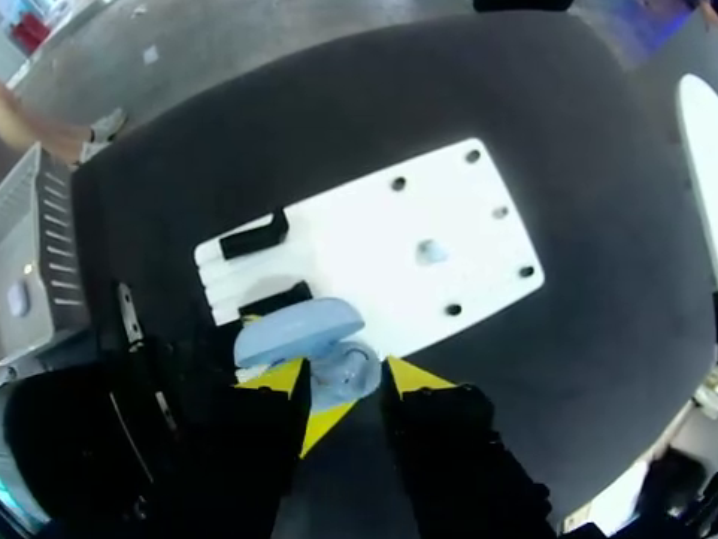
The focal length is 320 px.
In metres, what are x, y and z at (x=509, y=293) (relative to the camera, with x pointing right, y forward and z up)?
(0.136, 0.264, -0.023)

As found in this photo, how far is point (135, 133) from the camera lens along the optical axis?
285mm

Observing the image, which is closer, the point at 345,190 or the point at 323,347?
the point at 323,347

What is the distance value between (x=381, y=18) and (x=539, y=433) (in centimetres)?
157.2

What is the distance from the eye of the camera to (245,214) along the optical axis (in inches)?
10.81

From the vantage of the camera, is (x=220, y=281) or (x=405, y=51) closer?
(x=220, y=281)

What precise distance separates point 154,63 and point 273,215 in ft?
5.37

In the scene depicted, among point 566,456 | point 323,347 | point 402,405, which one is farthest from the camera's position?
point 566,456

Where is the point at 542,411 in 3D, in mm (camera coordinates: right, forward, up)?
(184, 257, -147)

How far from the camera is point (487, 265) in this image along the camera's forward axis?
26.6cm

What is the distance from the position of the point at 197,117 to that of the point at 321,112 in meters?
0.14

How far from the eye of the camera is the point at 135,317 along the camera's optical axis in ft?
0.42

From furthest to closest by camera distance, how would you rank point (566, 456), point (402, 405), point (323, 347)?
point (566, 456), point (323, 347), point (402, 405)

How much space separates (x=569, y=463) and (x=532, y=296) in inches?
8.42

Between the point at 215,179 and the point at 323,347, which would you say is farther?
the point at 215,179

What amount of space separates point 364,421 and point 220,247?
20.2 cm

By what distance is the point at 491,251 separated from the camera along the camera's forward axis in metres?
0.27

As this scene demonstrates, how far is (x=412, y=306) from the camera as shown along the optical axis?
0.26 meters

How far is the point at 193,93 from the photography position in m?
1.07

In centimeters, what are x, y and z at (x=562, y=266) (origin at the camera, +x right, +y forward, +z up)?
(20.3, 27.0, 0.0)

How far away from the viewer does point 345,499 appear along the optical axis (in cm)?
24.8

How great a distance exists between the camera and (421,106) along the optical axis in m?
0.29

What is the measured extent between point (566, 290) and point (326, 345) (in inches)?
10.61
